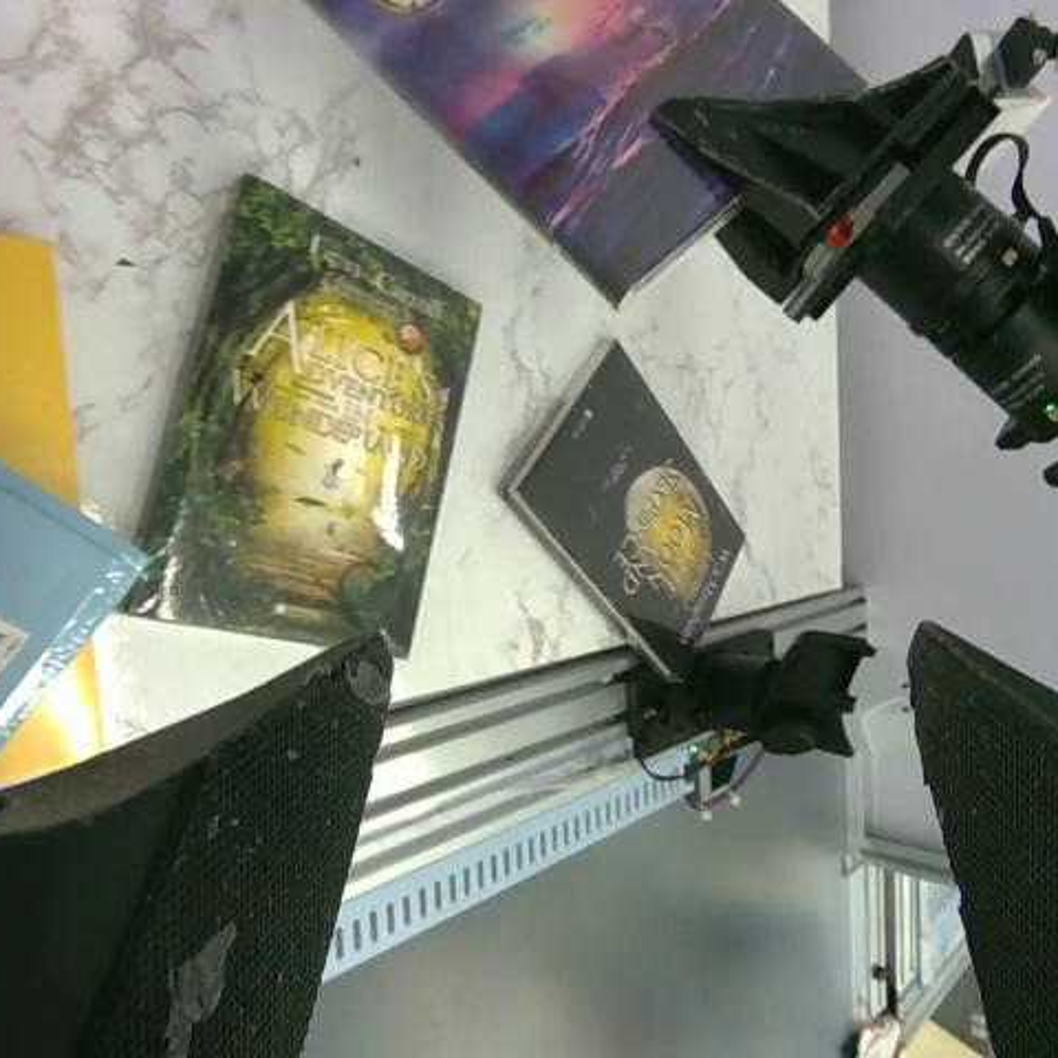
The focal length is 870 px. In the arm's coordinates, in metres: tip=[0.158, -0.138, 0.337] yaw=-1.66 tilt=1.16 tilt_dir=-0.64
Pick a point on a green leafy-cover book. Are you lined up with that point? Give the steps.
Green leafy-cover book: pixel (296, 501)
Spot straight below the gripper: (77, 590)
Gap right in the image ≈ 0.105 m
Gap up in the image ≈ 0.040 m
Image right, in the arm's axes = (cos(yaw), sin(yaw)) = (cos(-1.66), sin(-1.66)) = (-0.089, -0.996)
Image up, in the arm's axes = (-sin(yaw), cos(yaw)) = (0.996, -0.089)
Move = gap right × image right + gap up × image up = 0.105 × (-0.089, -0.996) + 0.040 × (0.996, -0.089) = (0.030, -0.108) m
Goal = tip + move = (0.158, -0.138) + (0.030, -0.108) = (0.188, -0.246) m
Length of the move = √(0.030² + (-0.108)²) = 0.112 m
Lined up (within 0.02 m)? 0.112 ≥ 0.02, so no
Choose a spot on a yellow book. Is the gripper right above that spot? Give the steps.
Yellow book: pixel (3, 380)
Spot straight below the gripper: (77, 590)
Gap right in the image ≈ -0.018 m
Gap up in the image ≈ 0.083 m
Image right, in the arm's axes = (cos(yaw), sin(yaw)) = (cos(-1.66), sin(-1.66)) = (-0.089, -0.996)
Image up, in the arm's axes = (-sin(yaw), cos(yaw)) = (0.996, -0.089)
Move = gap right × image right + gap up × image up = -0.018 × (-0.089, -0.996) + 0.083 × (0.996, -0.089) = (0.084, 0.011) m
Goal = tip + move = (0.158, -0.138) + (0.084, 0.011) = (0.242, -0.127) m
Length of the move = √(0.084² + 0.011²) = 0.085 m
Lined up (within 0.02 m)? 0.085 ≥ 0.02, so no
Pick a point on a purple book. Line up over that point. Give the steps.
Purple book: pixel (545, 89)
Spot straight below the gripper: (77, 590)
Gap right in the image ≈ 0.133 m
Gap up in the image ≈ 0.210 m
Image right, in the arm's axes = (cos(yaw), sin(yaw)) = (cos(-1.66), sin(-1.66)) = (-0.089, -0.996)
Image up, in the arm's axes = (-sin(yaw), cos(yaw)) = (0.996, -0.089)
Move = gap right × image right + gap up × image up = 0.133 × (-0.089, -0.996) + 0.210 × (0.996, -0.089) = (0.197, -0.151) m
Goal = tip + move = (0.158, -0.138) + (0.197, -0.151) = (0.355, -0.289) m
Length of the move = √(0.197² + (-0.151)²) = 0.248 m
Lined up before moving (within 0.02 m)? 0.248 ≥ 0.02, so no
